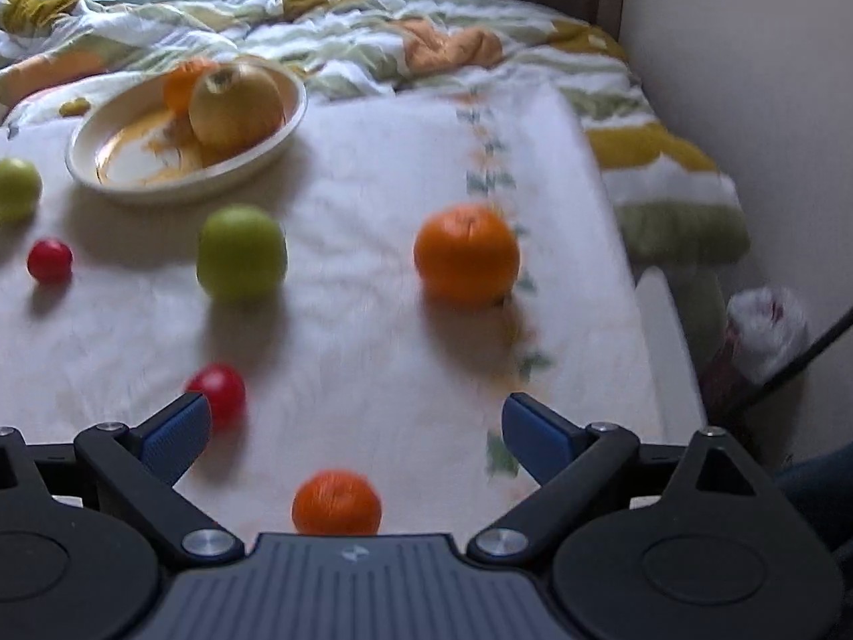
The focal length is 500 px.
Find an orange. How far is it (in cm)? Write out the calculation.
Location: (467, 256)
Endpoints: (448, 209), (486, 304)
Size in pixels = √((486 − 448)² + (304 − 209)²) = 102 px
Actual size ≈ 5.4 cm
Depth = focal length × actual size / size in pixels = 500 × 5.4 / 102 = 26.5 cm
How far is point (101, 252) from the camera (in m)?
0.31
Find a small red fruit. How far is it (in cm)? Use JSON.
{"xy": [50, 259], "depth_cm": 28.0}
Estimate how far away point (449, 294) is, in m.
0.26
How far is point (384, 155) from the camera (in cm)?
36.6
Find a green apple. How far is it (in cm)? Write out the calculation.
Location: (240, 244)
Endpoints: (241, 205), (241, 299)
Size in pixels = 299 − 205 = 94 px
Actual size ≈ 5.0 cm
Depth = focal length × actual size / size in pixels = 500 × 5.0 / 94 = 26.6 cm
